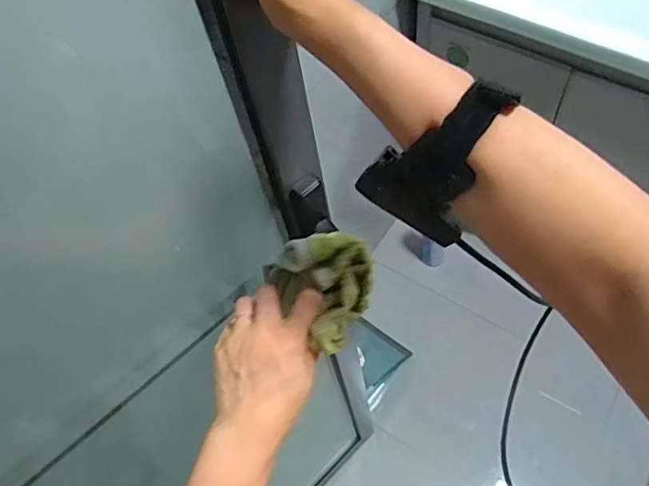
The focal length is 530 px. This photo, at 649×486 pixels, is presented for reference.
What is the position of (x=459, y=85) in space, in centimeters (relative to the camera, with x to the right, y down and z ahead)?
(7.0, -8.1, 26.2)

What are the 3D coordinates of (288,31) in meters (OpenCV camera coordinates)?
(-0.017, -0.110, 0.275)

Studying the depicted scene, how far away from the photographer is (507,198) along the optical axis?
9.99 inches

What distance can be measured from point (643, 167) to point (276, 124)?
103.7 cm

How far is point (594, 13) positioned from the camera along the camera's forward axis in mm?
1322

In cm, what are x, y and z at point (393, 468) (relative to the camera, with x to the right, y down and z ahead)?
(17.5, 54.3, 129.2)

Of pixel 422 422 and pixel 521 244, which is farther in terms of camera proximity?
pixel 422 422

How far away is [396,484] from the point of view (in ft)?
4.192

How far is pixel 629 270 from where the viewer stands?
0.225 meters

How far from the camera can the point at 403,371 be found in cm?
142.3

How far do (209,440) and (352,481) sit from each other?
1.010 meters

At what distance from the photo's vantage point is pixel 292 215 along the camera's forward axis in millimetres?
474

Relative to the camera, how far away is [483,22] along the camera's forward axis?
102.7 centimetres

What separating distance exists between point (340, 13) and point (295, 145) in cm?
15.7

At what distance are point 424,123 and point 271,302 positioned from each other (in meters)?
0.230

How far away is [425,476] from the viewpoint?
4.167 ft

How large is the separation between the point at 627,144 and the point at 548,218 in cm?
100.1

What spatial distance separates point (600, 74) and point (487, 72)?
24.1 centimetres

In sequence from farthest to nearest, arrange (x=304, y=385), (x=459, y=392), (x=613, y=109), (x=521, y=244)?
1. (x=459, y=392)
2. (x=613, y=109)
3. (x=304, y=385)
4. (x=521, y=244)

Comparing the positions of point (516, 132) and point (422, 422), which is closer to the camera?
point (516, 132)

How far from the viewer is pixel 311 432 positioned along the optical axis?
1.312 metres

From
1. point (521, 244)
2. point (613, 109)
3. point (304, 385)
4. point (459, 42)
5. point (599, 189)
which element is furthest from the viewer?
point (459, 42)

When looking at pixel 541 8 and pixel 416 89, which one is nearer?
pixel 416 89
